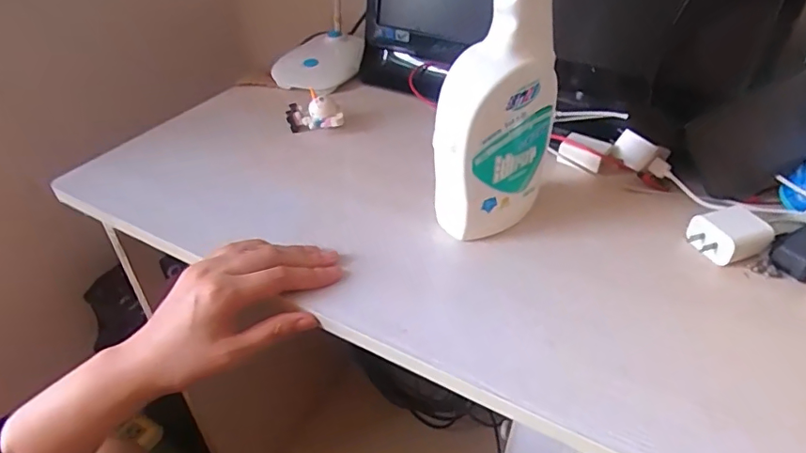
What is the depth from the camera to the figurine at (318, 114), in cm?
57.9
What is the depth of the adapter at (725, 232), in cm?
42.2
